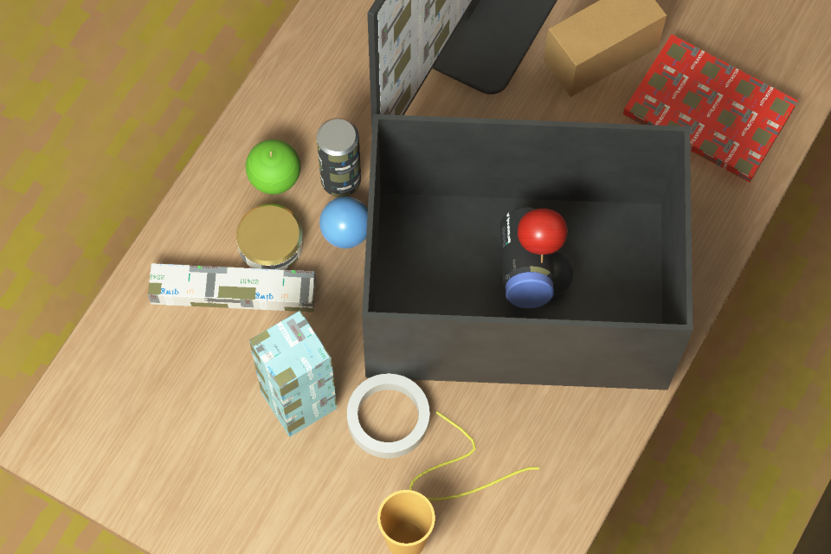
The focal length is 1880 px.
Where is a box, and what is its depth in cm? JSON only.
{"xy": [602, 41], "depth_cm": 243.7}
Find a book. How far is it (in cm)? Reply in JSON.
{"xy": [711, 106], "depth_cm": 248.3}
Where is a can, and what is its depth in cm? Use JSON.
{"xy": [338, 157], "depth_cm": 233.3}
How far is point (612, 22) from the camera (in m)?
2.447
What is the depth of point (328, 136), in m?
2.335
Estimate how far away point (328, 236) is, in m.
2.384
